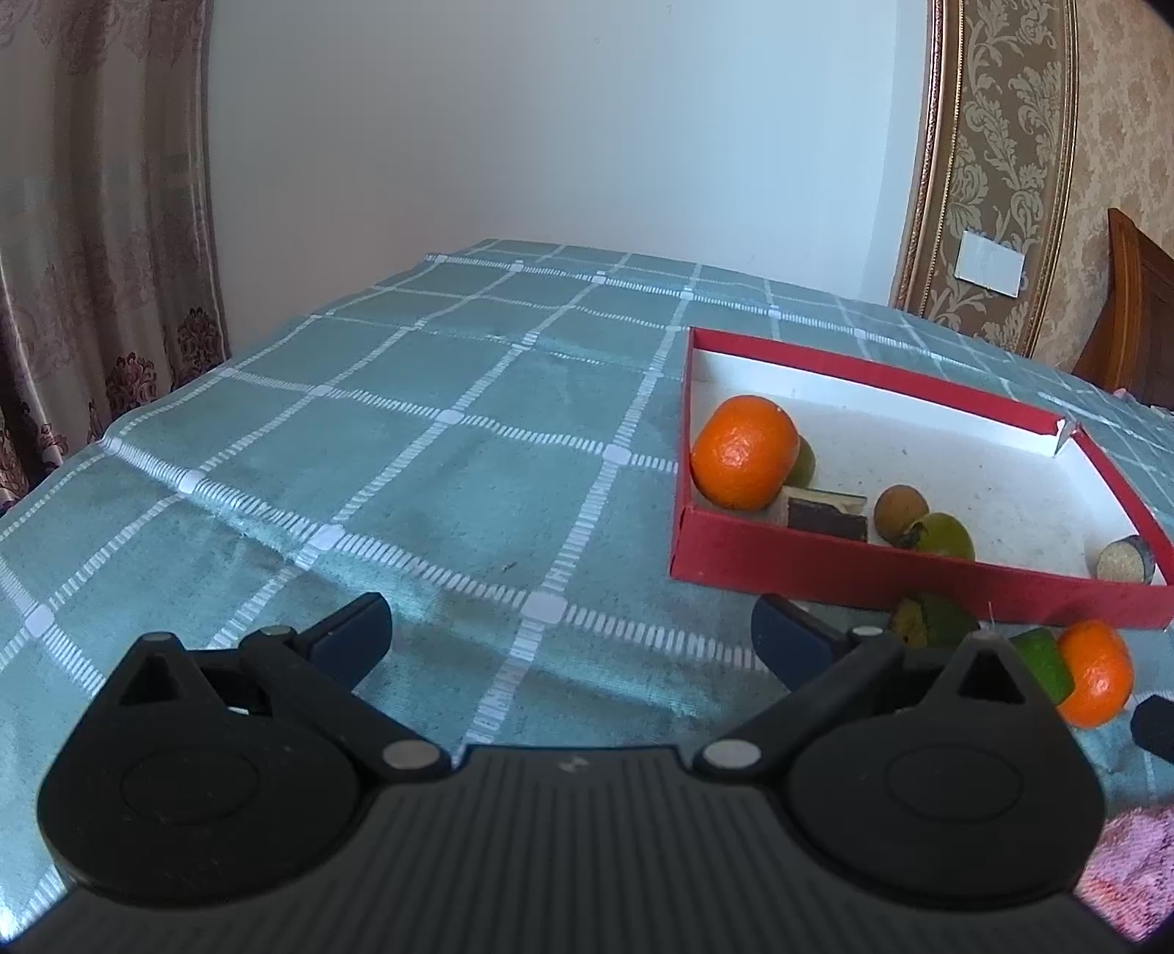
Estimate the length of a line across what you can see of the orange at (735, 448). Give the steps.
Real span ~ 3.4 cm
Edge pixels: (702, 429), (786, 476)
Apparent span = sqrt((786 - 702)**2 + (476 - 429)**2) = 96 px
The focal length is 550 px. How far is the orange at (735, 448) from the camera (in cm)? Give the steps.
Distance = focal length * real span / apparent span = 550 * 3.4 / 96 = 19.5 cm
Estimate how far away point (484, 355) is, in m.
0.349
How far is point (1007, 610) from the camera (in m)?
0.162
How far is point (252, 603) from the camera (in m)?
0.163
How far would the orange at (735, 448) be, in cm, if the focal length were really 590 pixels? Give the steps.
Distance = focal length * real span / apparent span = 590 * 3.4 / 96 = 20.9 cm
